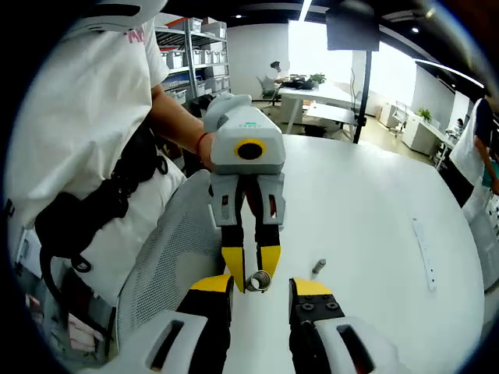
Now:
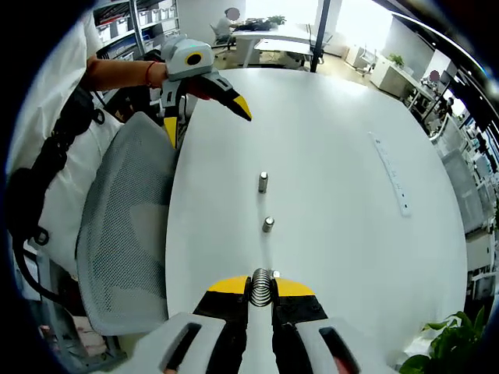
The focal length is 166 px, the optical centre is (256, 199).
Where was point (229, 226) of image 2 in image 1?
[280, 300]
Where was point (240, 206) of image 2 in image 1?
hidden
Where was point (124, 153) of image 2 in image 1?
[184, 209]
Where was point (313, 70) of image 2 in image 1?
[355, 140]
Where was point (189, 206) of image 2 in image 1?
hidden
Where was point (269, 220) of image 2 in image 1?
hidden
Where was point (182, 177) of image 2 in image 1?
hidden
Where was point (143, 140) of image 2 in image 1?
[204, 201]
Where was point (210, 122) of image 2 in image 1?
hidden
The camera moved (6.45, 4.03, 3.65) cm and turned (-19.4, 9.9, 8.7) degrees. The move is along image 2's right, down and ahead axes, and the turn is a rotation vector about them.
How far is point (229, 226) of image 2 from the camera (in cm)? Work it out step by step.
Same point in image 1: (280, 300)
Lens distortion: too large to triangulate
Depth ≈ 30.3 cm
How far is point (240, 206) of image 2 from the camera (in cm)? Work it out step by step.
Same point in image 1: hidden, so can't triangulate
Depth ≈ 31.8 cm
